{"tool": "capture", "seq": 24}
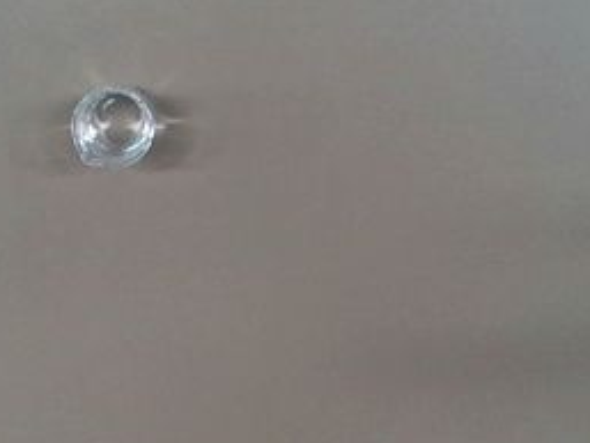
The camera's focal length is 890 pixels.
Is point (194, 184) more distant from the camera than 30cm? yes
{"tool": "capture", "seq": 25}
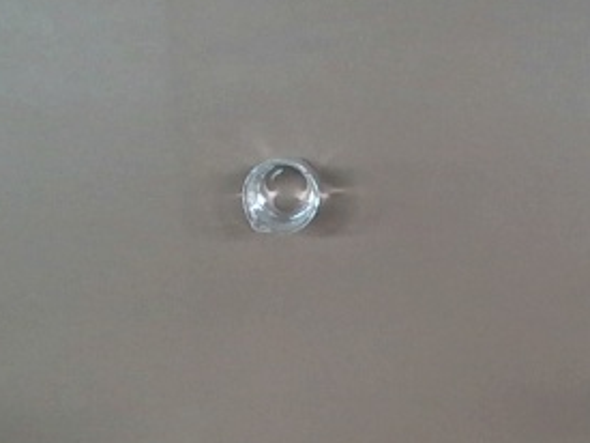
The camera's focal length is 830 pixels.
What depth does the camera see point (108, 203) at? roughly 61.9cm
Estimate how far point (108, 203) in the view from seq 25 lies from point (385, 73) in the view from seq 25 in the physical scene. roughly 21.6cm
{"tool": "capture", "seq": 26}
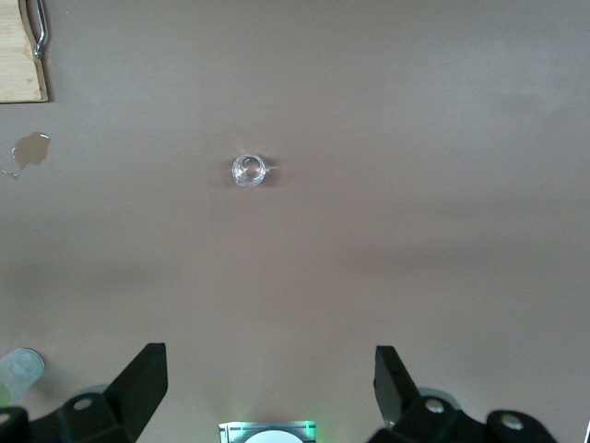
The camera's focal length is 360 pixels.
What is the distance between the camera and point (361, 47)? roughly 55.2cm
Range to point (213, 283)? roughly 64.7cm
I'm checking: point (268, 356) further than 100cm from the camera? no
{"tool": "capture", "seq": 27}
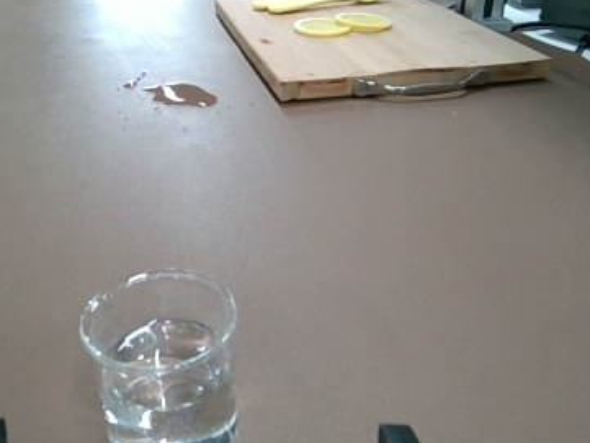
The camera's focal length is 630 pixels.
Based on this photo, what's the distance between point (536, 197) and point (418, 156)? roughly 8.0cm
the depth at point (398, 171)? roughly 40.9cm
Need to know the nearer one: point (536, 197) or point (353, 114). point (536, 197)
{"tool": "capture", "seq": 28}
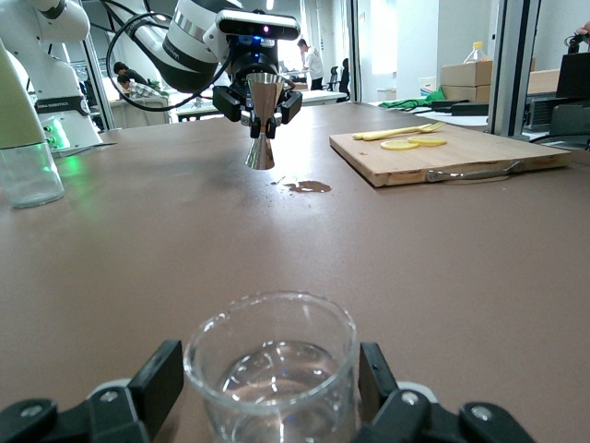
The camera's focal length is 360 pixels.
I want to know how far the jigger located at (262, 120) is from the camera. roughly 44.6cm
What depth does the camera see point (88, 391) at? roughly 16.8cm
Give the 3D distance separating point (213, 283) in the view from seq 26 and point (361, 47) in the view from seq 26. roughly 46.8cm
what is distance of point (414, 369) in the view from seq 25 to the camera roughly 61.4cm
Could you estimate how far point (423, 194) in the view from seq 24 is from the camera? roughly 61.7cm
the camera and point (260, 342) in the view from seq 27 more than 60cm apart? no
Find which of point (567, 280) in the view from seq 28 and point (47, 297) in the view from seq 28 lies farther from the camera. point (47, 297) in the view from seq 28
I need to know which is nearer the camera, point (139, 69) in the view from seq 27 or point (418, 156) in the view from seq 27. point (418, 156) in the view from seq 27
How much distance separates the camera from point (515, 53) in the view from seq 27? roughly 56.6cm
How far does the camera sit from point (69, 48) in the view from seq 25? roughly 60.6cm
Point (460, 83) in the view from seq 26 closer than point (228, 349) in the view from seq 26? yes
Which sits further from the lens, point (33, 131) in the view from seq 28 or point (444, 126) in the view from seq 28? point (444, 126) in the view from seq 28
